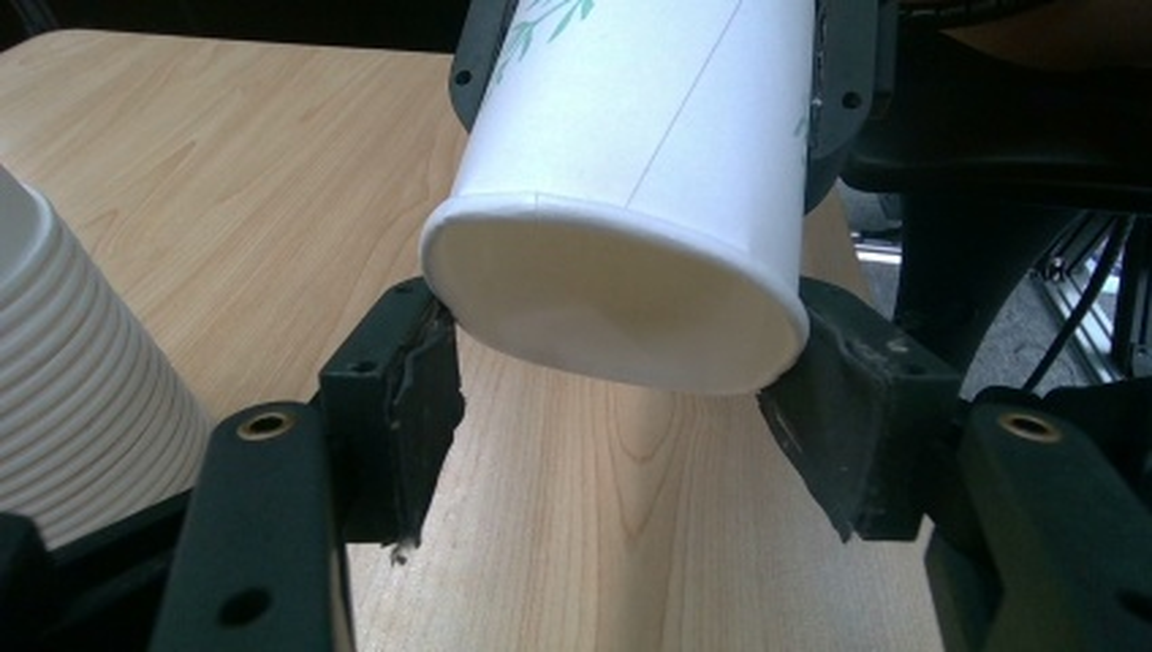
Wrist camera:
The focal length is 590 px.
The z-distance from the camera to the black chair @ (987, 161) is 295 mm.
